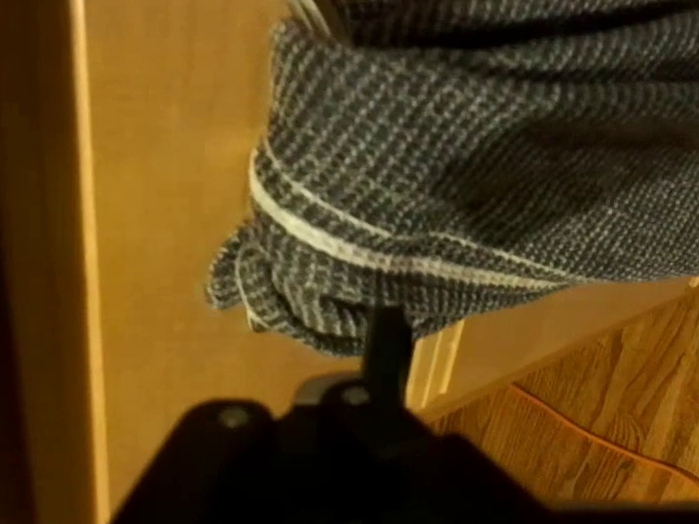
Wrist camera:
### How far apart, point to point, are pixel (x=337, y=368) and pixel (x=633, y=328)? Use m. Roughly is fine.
0.90 meters

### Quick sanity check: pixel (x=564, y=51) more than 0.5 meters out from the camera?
No

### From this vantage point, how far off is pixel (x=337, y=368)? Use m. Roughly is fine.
0.27 meters

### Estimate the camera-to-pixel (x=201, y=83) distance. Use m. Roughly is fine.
0.19 meters

